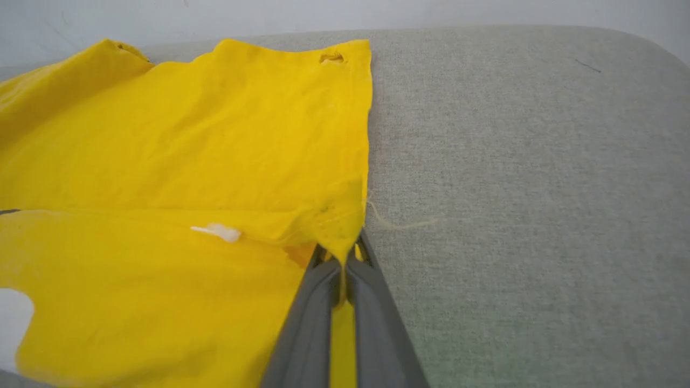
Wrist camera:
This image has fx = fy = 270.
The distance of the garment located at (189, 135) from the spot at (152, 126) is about 0.036 m.
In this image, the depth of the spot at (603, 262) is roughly 0.126 m.
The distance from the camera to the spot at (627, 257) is 0.127 m.
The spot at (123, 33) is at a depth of 0.438 m.
